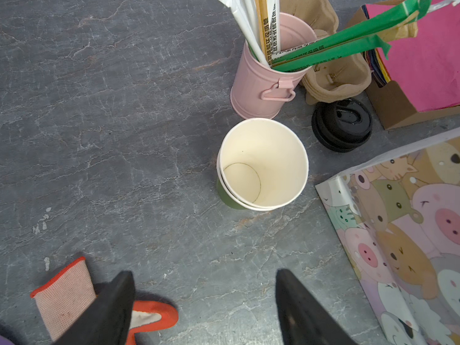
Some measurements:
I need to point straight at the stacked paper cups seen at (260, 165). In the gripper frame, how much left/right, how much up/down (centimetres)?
Go 8.4 centimeters to the right and 4.3 centimeters down.
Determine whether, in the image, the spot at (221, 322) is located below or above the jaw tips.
In the image, the spot at (221, 322) is below the jaw tips.
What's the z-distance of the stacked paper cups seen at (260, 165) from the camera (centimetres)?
It's roughly 29.1 centimeters from the lens.
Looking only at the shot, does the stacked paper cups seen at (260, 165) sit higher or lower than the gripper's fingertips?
In the shot, the stacked paper cups seen at (260, 165) appears higher than the gripper's fingertips.
